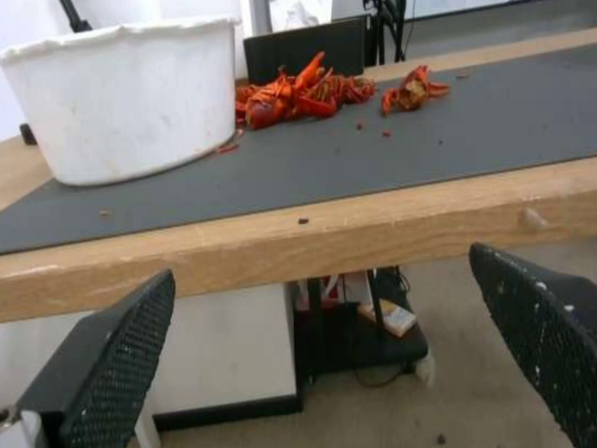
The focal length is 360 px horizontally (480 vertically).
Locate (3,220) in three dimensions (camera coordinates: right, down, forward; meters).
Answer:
(-0.230, -0.002, 0.269)

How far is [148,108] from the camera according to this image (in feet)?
0.948

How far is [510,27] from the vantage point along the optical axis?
2790 mm

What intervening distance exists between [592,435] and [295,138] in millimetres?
301

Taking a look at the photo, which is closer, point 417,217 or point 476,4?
point 417,217

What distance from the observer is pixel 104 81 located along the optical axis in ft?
0.886

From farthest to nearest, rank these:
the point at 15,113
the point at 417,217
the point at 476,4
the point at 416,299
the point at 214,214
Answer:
1. the point at 476,4
2. the point at 416,299
3. the point at 15,113
4. the point at 214,214
5. the point at 417,217

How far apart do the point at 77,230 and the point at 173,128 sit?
0.105m

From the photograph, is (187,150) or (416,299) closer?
(187,150)

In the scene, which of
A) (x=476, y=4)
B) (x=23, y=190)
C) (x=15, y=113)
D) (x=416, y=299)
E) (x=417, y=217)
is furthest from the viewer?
(x=476, y=4)

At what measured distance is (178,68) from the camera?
292mm

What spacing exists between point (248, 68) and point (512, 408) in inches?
39.66

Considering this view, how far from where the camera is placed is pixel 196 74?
0.307 meters

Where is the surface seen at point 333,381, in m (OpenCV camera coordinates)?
(0.116, 0.395, 1.182)

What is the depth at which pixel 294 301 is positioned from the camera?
1.280 metres

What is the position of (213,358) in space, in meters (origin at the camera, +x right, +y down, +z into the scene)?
(-0.252, 0.300, 1.042)

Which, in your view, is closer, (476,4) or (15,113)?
(15,113)

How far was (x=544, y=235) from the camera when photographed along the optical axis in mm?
187

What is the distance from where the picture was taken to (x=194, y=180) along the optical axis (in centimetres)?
28.6

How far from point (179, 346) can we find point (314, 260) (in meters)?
0.950

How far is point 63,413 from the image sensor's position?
0.221ft

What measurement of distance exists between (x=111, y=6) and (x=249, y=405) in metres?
0.875

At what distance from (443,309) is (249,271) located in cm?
136.6
